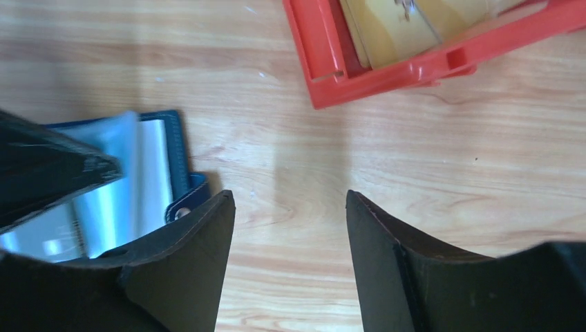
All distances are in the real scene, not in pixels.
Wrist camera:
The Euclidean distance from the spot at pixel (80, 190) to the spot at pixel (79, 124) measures 6.5 centimeters.
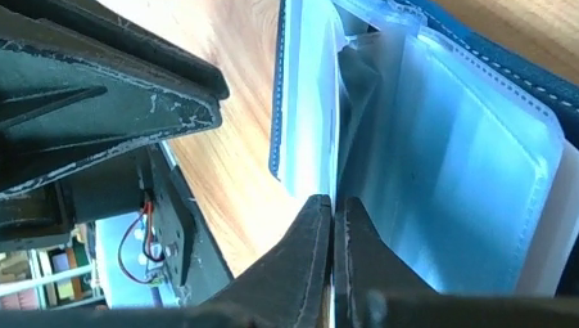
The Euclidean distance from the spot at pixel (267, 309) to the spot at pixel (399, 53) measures 8.2 centimeters.
